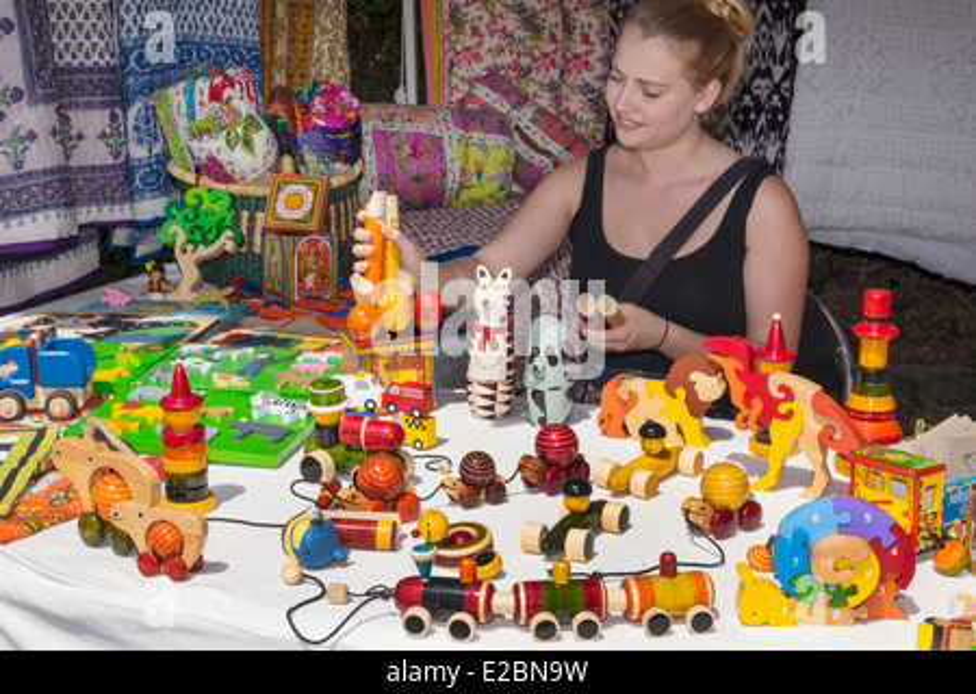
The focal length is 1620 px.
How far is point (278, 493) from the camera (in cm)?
213.5
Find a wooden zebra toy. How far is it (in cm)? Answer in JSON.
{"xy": [491, 348], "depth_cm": 234.6}
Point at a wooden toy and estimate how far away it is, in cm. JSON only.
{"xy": [558, 603], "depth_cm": 180.8}
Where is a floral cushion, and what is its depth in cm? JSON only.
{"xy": [437, 155], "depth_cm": 369.8}
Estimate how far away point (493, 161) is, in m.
3.80
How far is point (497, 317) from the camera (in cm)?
233.3
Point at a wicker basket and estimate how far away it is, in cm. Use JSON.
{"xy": [257, 222], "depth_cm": 328.4}
